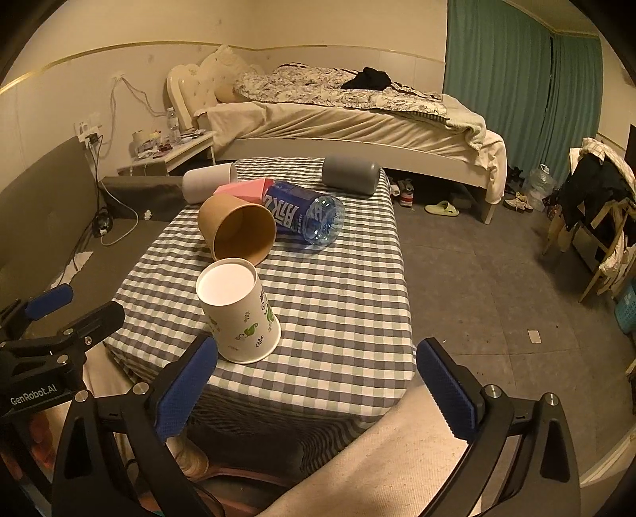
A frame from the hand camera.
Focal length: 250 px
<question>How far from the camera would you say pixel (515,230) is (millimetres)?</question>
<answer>about 1341 millimetres</answer>
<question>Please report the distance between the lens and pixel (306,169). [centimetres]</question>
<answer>about 54.3 centimetres</answer>
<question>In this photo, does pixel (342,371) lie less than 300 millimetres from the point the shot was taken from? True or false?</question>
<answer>true</answer>
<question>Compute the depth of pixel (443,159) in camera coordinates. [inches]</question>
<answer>about 45.5 inches</answer>
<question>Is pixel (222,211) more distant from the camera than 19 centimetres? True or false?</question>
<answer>true</answer>
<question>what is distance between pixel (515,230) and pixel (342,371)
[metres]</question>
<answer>about 1.847 metres</answer>
